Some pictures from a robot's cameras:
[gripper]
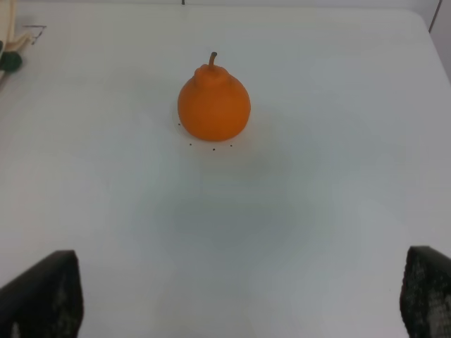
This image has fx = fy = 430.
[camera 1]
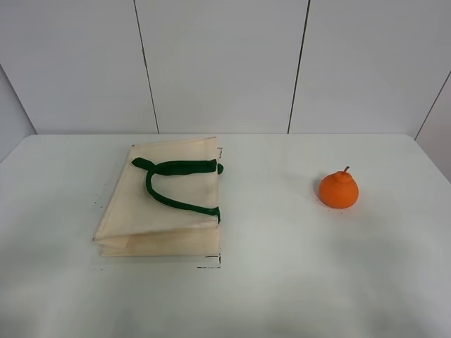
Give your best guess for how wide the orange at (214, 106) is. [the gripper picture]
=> I'd estimate 8.2 cm.
